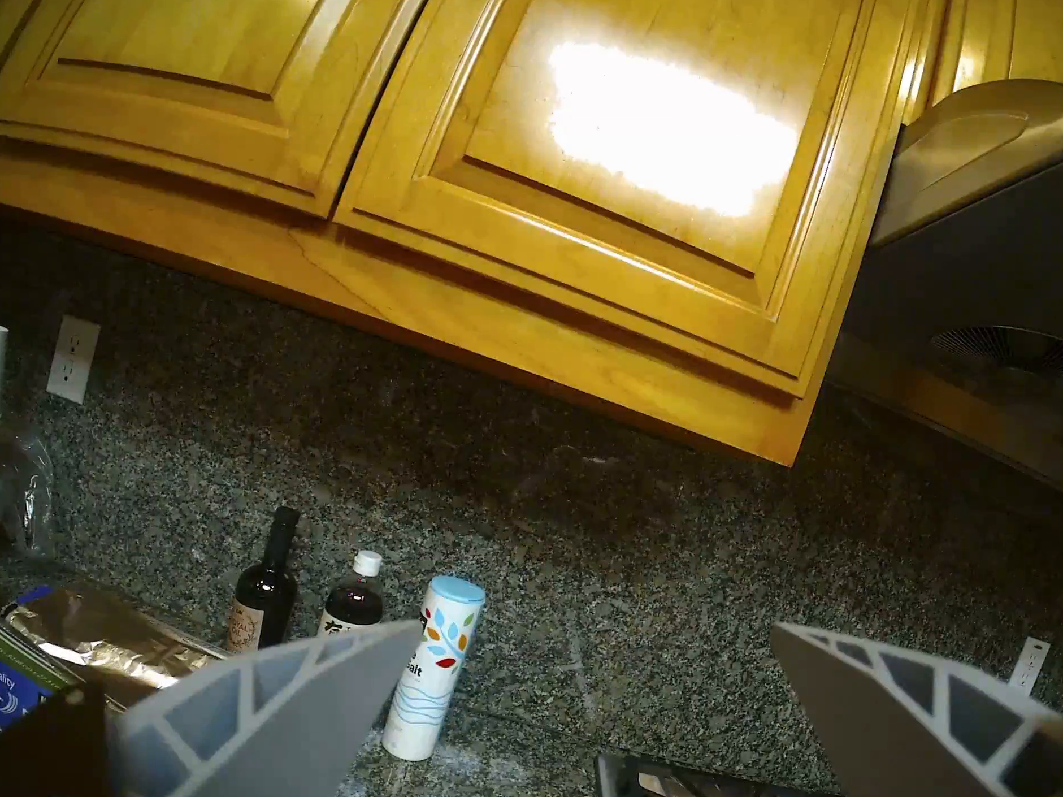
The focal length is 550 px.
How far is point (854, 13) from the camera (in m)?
0.425
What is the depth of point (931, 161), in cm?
40.8
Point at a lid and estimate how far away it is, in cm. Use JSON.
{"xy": [455, 589], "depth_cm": 62.1}
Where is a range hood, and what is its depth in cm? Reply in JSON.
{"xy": [1058, 305], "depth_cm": 42.6}
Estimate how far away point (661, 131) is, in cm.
41.9
